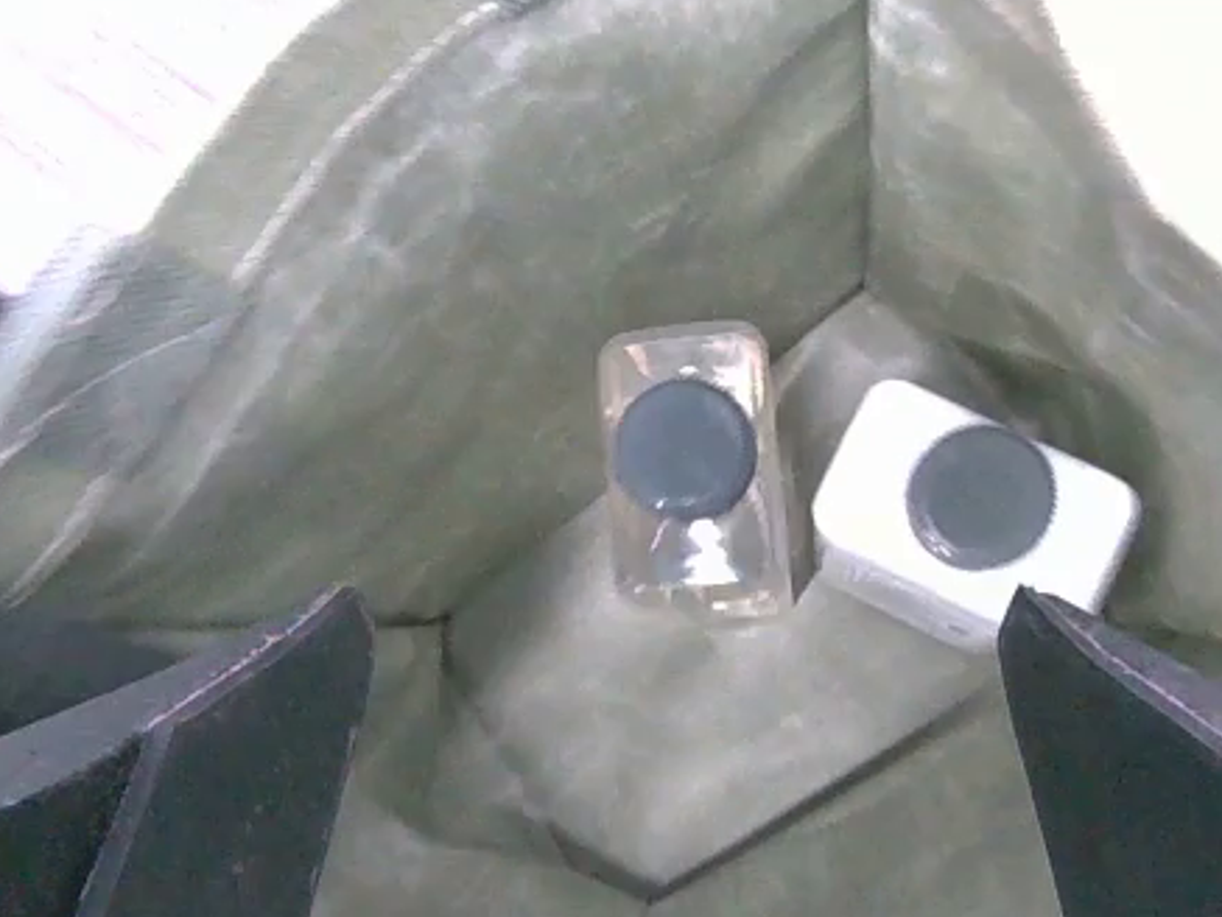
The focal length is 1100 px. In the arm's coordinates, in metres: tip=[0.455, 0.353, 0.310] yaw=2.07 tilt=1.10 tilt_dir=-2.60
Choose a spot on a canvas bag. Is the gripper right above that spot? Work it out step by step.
Canvas bag: at (518, 247)
Spot straight below the gripper: (752, 693)
Offset right in the image ≈ -0.045 m
Offset up in the image ≈ 0.092 m
Image right, in the arm's axes = (cos(yaw), sin(yaw)) = (cos(2.07), sin(2.07)) = (-0.479, 0.878)
Image up, in the arm's axes = (-sin(yaw), cos(yaw)) = (-0.878, -0.479)
Move = offset right × image right + offset up × image up = -0.045 × (-0.479, 0.878) + 0.092 × (-0.878, -0.479) = (-0.059, -0.084) m
Goal = tip + move = (0.455, 0.353) + (-0.059, -0.084) = (0.396, 0.269) m
Length of the move = √((-0.059)² + (-0.084)²) = 0.103 m
Lined up (within 0.02 m)? 0.103 ≥ 0.02, so no
